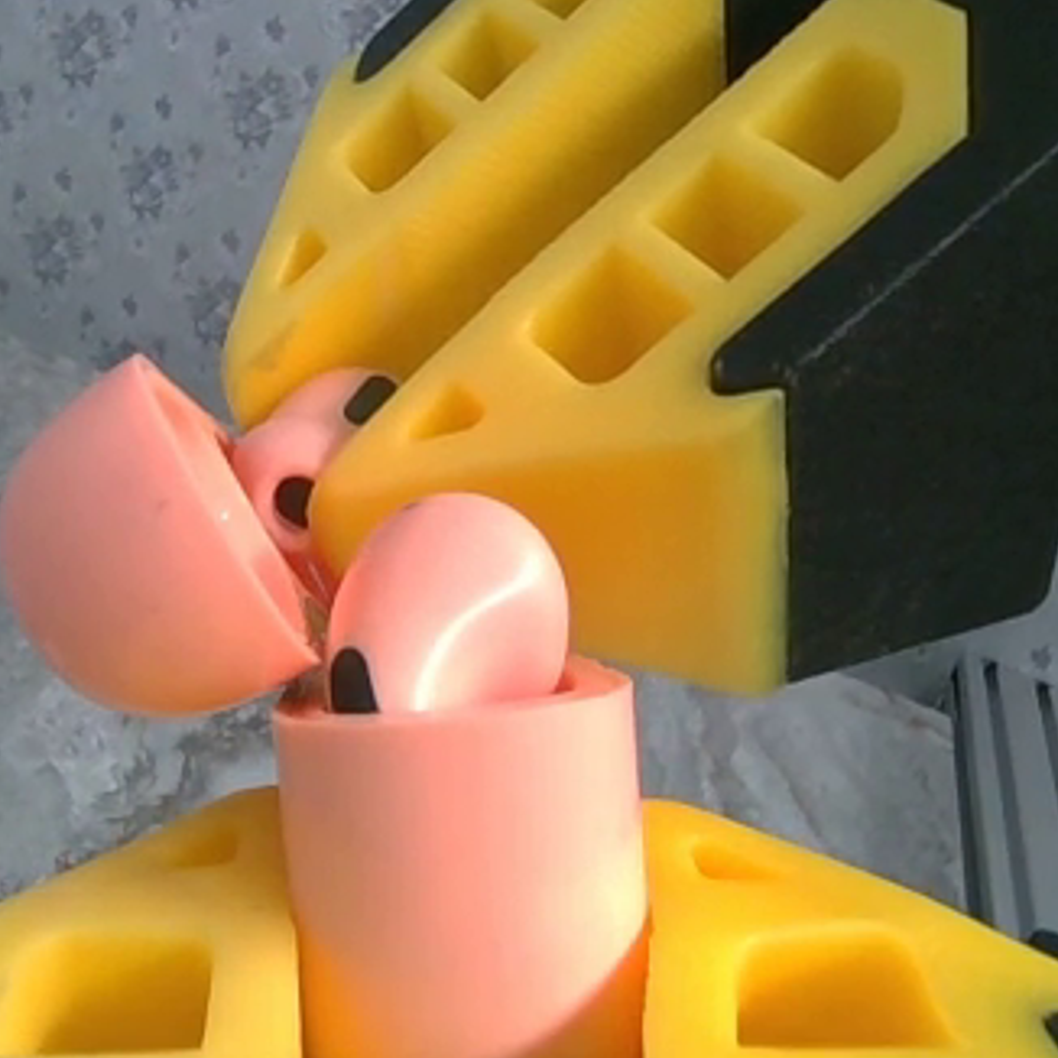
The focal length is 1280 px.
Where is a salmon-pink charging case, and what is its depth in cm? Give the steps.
Location: (150, 585)
Edges: (64, 414), (215, 709)
Span in the image = sqrt((215 - 64)^2 + (709 - 414)^2) = 331 px
Real span: about 2.1 cm
Distance from the camera = focal length * real span / span in the image = 1280 * 2.1 / 331 = 8.1 cm
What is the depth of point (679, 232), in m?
0.084
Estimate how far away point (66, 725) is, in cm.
49.1
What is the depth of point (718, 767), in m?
0.573
